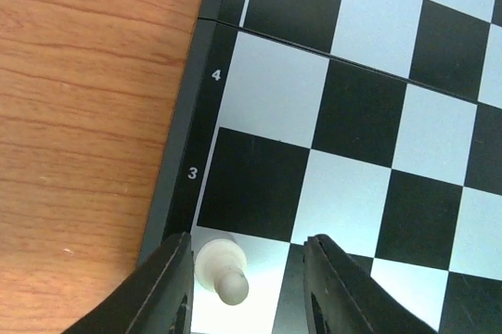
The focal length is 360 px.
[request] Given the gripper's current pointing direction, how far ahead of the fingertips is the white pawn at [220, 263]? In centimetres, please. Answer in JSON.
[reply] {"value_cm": 0.7}
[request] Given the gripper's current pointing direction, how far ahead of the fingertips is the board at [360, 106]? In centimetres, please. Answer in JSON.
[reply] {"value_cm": 4.6}
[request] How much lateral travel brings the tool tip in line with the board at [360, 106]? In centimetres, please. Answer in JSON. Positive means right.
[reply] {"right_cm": 3.8}
